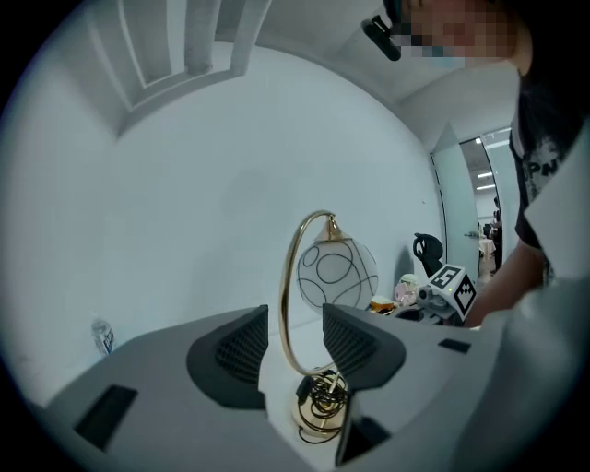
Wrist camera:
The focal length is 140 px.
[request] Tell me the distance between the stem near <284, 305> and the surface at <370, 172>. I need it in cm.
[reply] The distance is about 91.3 centimeters.
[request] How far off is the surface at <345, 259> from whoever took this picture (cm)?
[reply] 17.8 centimeters.
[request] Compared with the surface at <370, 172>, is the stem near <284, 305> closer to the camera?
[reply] yes
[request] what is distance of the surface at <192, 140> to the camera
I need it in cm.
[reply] Roughly 38.6 centimeters.
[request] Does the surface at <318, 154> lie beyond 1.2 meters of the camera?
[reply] no
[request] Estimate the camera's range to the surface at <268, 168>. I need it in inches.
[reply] Close to 19.9 inches.
